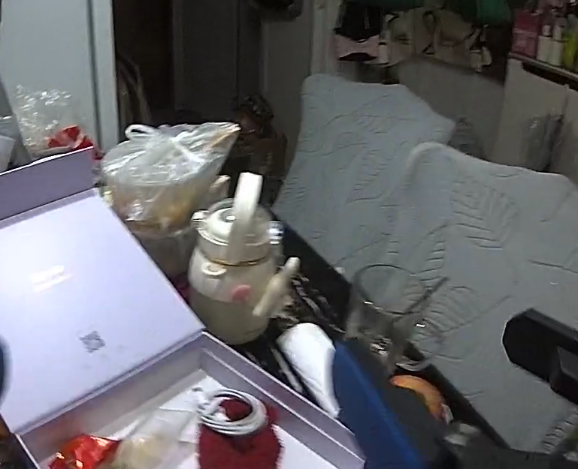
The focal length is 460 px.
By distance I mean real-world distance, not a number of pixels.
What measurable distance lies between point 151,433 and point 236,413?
7.9 centimetres

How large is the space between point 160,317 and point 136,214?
13.5 cm

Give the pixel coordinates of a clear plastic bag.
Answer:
(151, 455)

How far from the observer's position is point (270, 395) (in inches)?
17.14

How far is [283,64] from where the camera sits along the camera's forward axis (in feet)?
7.840

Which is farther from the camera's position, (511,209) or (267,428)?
(511,209)

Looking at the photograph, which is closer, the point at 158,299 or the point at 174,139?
the point at 158,299

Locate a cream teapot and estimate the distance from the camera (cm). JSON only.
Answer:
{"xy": [234, 283], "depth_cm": 48.1}

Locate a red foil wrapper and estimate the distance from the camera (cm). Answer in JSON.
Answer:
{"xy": [83, 455], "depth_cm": 32.8}

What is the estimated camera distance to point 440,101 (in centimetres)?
239.0

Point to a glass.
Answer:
[388,313]

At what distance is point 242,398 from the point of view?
412mm

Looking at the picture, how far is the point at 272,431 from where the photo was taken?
382 mm

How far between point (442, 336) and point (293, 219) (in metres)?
0.547

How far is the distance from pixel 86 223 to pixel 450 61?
2397 mm

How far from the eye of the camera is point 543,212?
0.580 meters

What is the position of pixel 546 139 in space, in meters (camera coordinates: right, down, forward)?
(0.988, -0.322, 1.507)

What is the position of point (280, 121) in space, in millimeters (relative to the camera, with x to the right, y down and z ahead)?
(-33, -640, 2583)

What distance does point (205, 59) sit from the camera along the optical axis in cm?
346.6

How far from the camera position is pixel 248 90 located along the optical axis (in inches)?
122.02

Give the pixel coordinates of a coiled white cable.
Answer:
(226, 414)

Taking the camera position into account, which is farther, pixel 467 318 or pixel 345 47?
pixel 345 47
